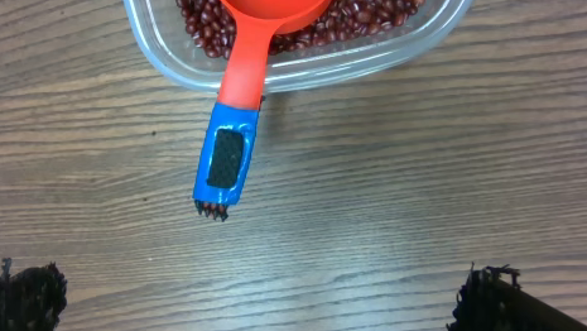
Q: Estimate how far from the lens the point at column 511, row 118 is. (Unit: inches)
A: 10.2 in.
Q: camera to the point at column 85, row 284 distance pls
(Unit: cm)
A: 32.5 cm.
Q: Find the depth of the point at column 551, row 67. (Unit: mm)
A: 249 mm.
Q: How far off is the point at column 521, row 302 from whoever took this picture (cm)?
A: 8.0 cm.
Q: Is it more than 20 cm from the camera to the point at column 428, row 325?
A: Yes.
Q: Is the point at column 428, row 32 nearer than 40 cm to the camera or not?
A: Yes.
